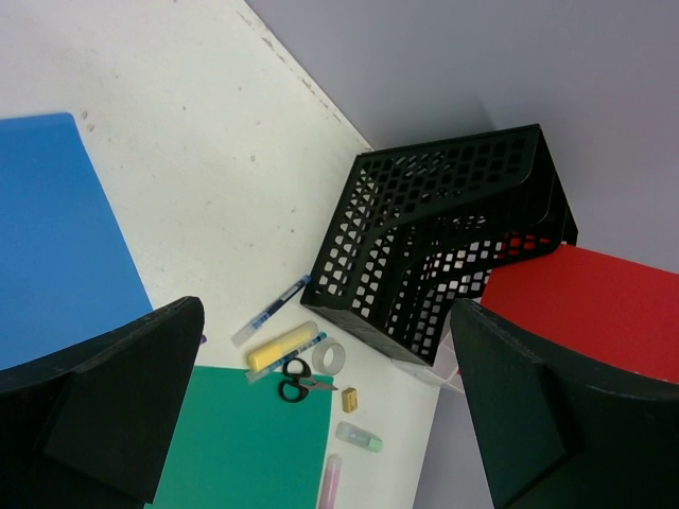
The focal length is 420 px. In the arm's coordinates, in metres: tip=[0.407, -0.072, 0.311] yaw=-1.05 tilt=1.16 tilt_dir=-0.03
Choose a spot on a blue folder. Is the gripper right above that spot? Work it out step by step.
Blue folder: at (71, 286)
Going straight down, the gripper lands at: (57, 283)
Offset right in the image ≈ 0.011 m
Offset up in the image ≈ -0.003 m
Image right, in the arm's axes = (cos(yaw), sin(yaw)) = (cos(-1.05), sin(-1.05)) = (0.498, -0.867)
Image up, in the arm's axes = (-sin(yaw), cos(yaw)) = (0.867, 0.498)
Move = offset right × image right + offset up × image up = 0.011 × (0.498, -0.867) + (-0.003) × (0.867, 0.498) = (0.003, -0.011) m
Goal = tip + move = (0.407, -0.072) + (0.003, -0.011) = (0.410, -0.083) m
Length of the move = √(0.003² + (-0.011)²) = 0.011 m
Lined up (within 0.02 m)? 0.011 < 0.02, so yes
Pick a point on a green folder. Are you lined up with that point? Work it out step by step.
Green folder: at (246, 450)
Going straight down, the gripper lands at: (57, 283)
Offset right in the image ≈ 0.199 m
Offset up in the image ≈ -0.210 m
Image right, in the arm's axes = (cos(yaw), sin(yaw)) = (cos(-1.05), sin(-1.05)) = (0.498, -0.867)
Image up, in the arm's axes = (-sin(yaw), cos(yaw)) = (0.867, 0.498)
Move = offset right × image right + offset up × image up = 0.199 × (0.498, -0.867) + (-0.210) × (0.867, 0.498) = (-0.083, -0.277) m
Goal = tip + move = (0.407, -0.072) + (-0.083, -0.277) = (0.324, -0.349) m
Length of the move = √((-0.083)² + (-0.277)²) = 0.289 m
Lined up (within 0.02 m)? 0.289 ≥ 0.02, so no
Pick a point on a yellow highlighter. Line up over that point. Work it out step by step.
Yellow highlighter: at (279, 347)
Going straight down, the gripper lands at: (57, 283)
Offset right in the image ≈ 0.242 m
Offset up in the image ≈ -0.089 m
Image right, in the arm's axes = (cos(yaw), sin(yaw)) = (cos(-1.05), sin(-1.05)) = (0.498, -0.867)
Image up, in the arm's axes = (-sin(yaw), cos(yaw)) = (0.867, 0.498)
Move = offset right × image right + offset up × image up = 0.242 × (0.498, -0.867) + (-0.089) × (0.867, 0.498) = (0.043, -0.254) m
Goal = tip + move = (0.407, -0.072) + (0.043, -0.254) = (0.450, -0.326) m
Length of the move = √(0.043² + (-0.254)²) = 0.258 m
Lined up before moving (within 0.02 m)? 0.258 ≥ 0.02, so no
